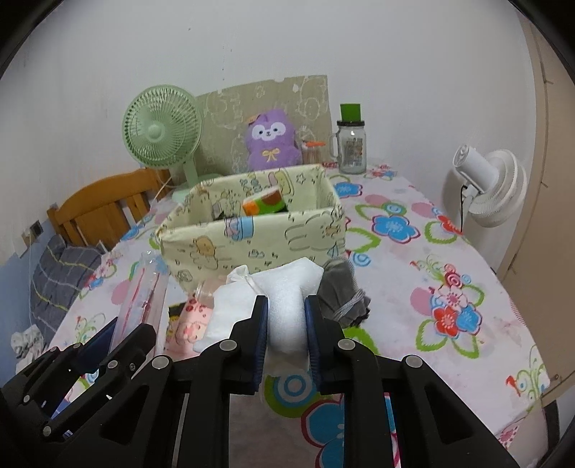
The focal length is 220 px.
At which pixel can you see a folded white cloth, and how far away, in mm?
[287, 299], 119 mm

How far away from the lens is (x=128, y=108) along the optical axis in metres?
0.354

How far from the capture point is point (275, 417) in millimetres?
142

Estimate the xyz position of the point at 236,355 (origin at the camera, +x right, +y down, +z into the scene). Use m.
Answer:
(-0.018, 0.040, 0.073)

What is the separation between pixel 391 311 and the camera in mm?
209

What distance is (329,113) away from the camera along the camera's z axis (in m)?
0.576

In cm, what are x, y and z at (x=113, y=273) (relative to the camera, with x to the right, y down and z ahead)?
(-33.5, 5.1, 33.2)

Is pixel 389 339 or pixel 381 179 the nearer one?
pixel 389 339

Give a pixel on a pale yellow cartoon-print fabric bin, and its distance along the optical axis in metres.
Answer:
(251, 231), 0.200 metres

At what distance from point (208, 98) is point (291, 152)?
33.4cm

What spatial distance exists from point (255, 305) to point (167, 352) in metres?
0.131

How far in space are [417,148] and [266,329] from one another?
0.786 meters

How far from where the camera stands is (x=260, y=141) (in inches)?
21.06

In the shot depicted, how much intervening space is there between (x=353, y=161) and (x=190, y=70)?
1.885 feet

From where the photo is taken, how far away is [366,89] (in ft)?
1.699

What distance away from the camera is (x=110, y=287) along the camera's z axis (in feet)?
0.981

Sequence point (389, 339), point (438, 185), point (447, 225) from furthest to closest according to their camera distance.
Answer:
point (438, 185), point (447, 225), point (389, 339)

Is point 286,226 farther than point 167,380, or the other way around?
point 286,226

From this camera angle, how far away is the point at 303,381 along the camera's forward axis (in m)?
0.167

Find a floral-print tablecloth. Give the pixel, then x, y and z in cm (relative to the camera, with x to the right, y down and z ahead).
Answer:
[413, 252], at (18.0, 0.8, 27.6)
